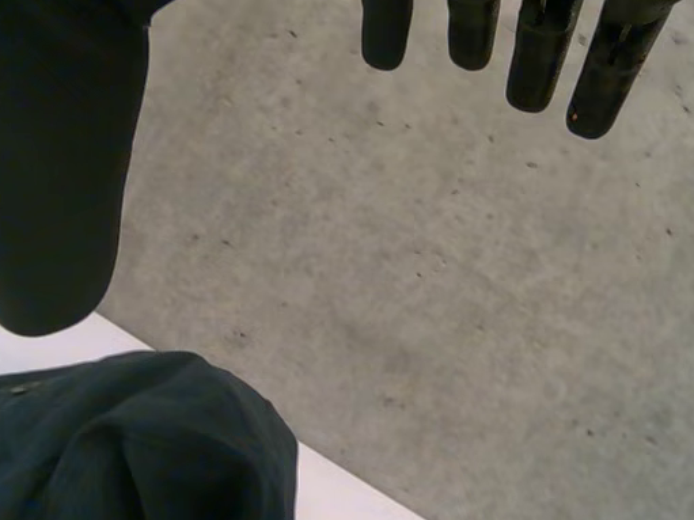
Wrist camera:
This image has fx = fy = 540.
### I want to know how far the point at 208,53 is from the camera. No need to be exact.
646 millimeters, roughly.

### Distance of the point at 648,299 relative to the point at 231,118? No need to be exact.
It's about 549 millimeters.

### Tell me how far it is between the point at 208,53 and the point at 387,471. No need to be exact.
Straight line: 566 millimeters.

